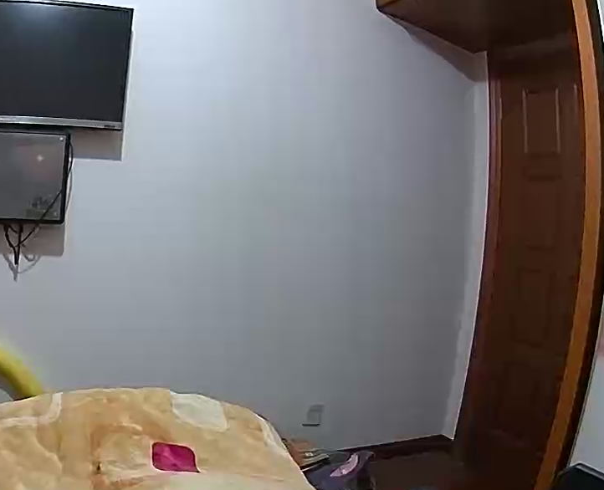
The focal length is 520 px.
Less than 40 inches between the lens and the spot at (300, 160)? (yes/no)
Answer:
No
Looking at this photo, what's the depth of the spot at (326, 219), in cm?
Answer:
It's roughly 203.5 centimetres from the lens.
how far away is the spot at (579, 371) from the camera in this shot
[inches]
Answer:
Estimated at 50.3 inches.
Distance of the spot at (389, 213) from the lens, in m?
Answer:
Somewhere near 2.205 metres.
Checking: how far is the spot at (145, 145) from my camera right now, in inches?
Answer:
Depth: 64.9 inches.
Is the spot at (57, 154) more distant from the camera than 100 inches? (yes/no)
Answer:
No
